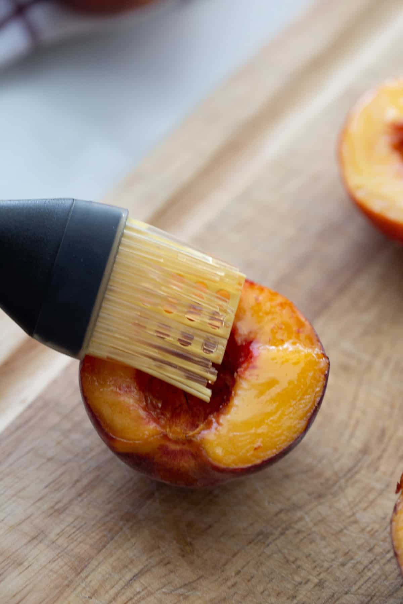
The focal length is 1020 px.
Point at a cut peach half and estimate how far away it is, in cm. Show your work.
Position in the image: (234, 410)
Edges: (107, 444), (326, 357)
Size in the image = sqrt((326 - 107)^2 + (444 - 357)^2) = 236 px
Physical size: about 6.1 cm
Distance from the camera = focal length * physical size / size in the image = 1020 * 6.1 / 236 = 26.4 cm
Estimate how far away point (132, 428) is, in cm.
26.1
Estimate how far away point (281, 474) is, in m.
0.292
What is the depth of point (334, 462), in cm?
29.5
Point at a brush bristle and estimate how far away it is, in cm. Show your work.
Position in the image: (167, 310)
Edges: (136, 221), (195, 395)
Size in the image = sqrt((195 - 136)^2 + (395 - 221)^2) = 184 px
Physical size: about 4.7 cm
Distance from the camera = focal length * physical size / size in the image = 1020 * 4.7 / 184 = 26.1 cm
